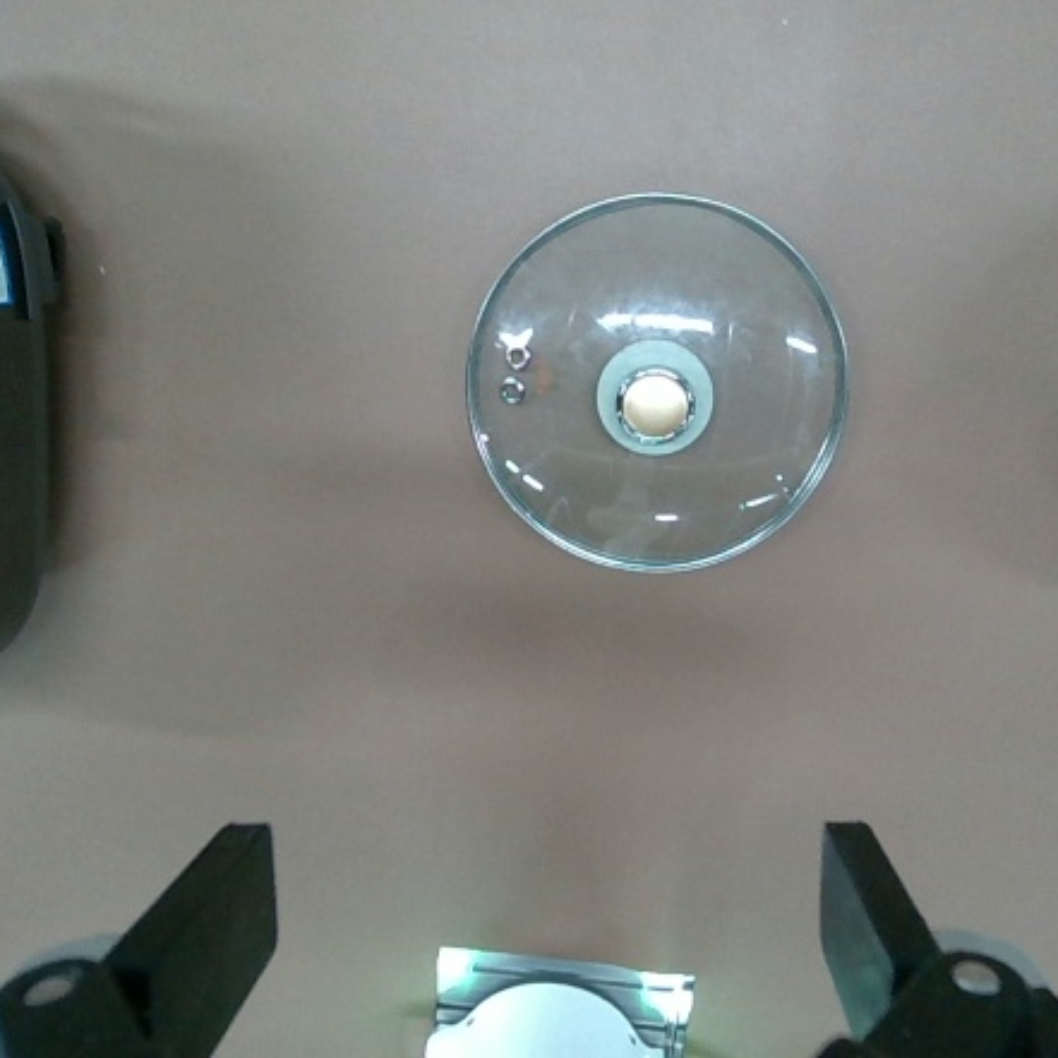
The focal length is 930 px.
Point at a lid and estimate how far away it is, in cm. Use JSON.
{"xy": [658, 356], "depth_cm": 57.1}
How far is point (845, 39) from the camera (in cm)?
53.4
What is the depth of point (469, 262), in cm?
57.2
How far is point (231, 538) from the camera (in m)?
0.621
